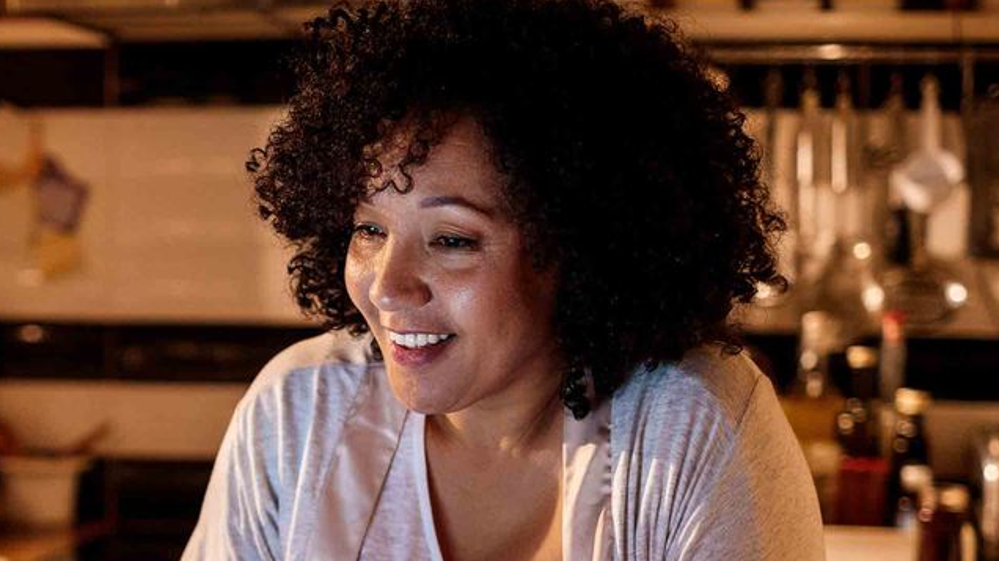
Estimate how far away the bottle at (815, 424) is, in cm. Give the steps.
Edge pixels: (824, 315), (824, 511)
Actual size ≈ 35.3 cm
Size in the image = 511 - 315 = 196 px
Focal length ≈ 1840 px
Distance from the camera = focal length * actual size / size in the image = 1840 * 35.3 / 196 = 331.4 cm
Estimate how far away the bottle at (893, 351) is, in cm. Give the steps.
Edge pixels: (891, 310), (891, 401)
Actual size ≈ 16.4 cm
Size in the image = 401 - 310 = 91 px
Distance from the camera = focal length * actual size / size in the image = 1840 * 16.4 / 91 = 331.6 cm
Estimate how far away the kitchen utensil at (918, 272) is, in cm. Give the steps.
Edge pixels: (903, 204), (904, 331)
Actual size ≈ 22.8 cm
Size in the image = sqrt((904 - 903)^2 + (331 - 204)^2) = 127 px
Distance from the camera = focal length * actual size / size in the image = 1840 * 22.8 / 127 = 330.3 cm
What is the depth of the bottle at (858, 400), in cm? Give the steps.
Edge pixels: (854, 344), (858, 457)
Actual size ≈ 20.1 cm
Size in the image = sqrt((858 - 854)^2 + (457 - 344)^2) = 113 px
Distance from the camera = focal length * actual size / size in the image = 1840 * 20.1 / 113 = 327.3 cm
